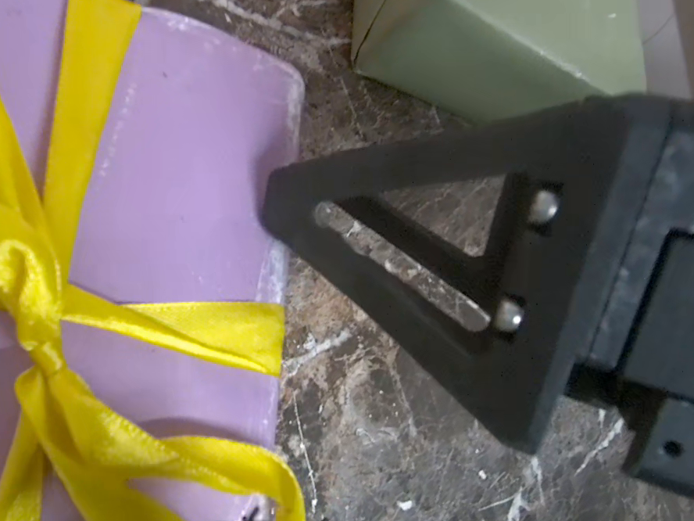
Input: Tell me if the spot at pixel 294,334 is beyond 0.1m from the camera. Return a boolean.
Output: true
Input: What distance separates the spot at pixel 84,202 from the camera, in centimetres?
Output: 10.7cm
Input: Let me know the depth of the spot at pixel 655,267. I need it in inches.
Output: 4.3in
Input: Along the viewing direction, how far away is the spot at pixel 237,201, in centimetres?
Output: 13.4cm
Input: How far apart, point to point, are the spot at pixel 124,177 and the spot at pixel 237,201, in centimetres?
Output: 3.0cm
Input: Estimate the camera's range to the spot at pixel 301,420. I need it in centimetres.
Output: 22.8cm
